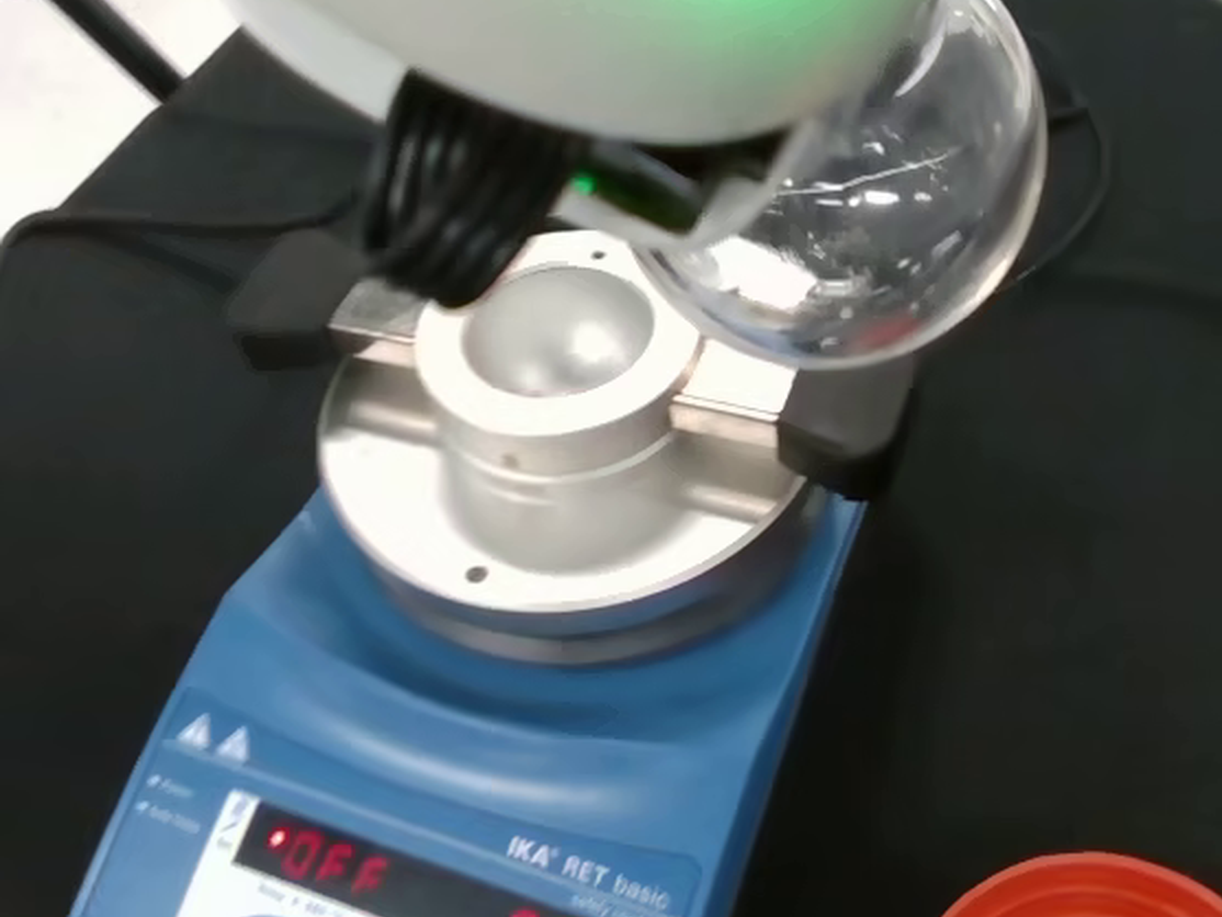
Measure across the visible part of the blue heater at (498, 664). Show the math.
Actual size: about 16.1 cm
Edge pixels: (259, 560), (771, 784)
Apparent size = sqrt((771 - 259)^2 + (784 - 560)^2) = 559 px
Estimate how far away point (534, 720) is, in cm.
34.9
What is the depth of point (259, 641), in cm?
36.9
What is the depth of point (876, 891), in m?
0.37
